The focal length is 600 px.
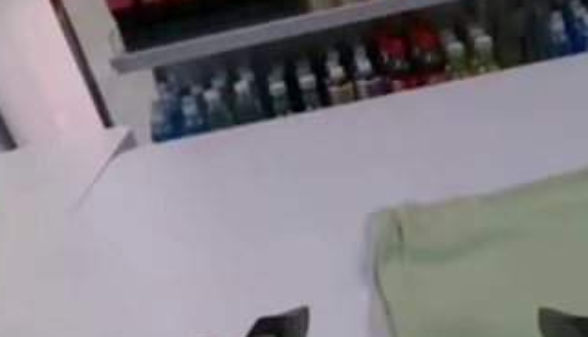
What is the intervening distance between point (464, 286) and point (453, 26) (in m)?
1.308

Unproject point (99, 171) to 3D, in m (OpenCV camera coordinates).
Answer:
(-0.189, 0.003, 0.638)

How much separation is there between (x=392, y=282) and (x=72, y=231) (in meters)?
0.302

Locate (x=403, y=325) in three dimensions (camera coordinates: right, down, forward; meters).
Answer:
(0.063, 0.089, 0.335)

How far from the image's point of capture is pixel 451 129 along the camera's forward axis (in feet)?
1.722

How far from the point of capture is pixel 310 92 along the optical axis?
1474 mm

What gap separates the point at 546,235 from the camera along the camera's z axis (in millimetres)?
364

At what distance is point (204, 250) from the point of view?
1.515 ft

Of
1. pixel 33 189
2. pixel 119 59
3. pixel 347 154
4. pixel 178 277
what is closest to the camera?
pixel 178 277

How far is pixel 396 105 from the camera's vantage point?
595 millimetres

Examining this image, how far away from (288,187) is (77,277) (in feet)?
0.561

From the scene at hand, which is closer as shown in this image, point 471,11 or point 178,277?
point 178,277

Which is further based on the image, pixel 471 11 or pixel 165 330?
pixel 471 11

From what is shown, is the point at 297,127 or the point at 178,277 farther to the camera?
the point at 297,127

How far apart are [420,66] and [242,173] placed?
38.74 inches

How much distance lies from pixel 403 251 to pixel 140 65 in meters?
1.164

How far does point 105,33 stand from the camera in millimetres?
1452

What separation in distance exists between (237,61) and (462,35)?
596 millimetres

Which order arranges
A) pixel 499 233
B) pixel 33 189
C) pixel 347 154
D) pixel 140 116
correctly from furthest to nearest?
1. pixel 140 116
2. pixel 33 189
3. pixel 347 154
4. pixel 499 233

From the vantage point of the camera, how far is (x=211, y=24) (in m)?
1.412

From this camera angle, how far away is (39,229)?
55.8 cm

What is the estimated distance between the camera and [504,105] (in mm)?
537

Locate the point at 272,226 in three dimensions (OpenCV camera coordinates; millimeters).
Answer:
(-15, 44, 465)
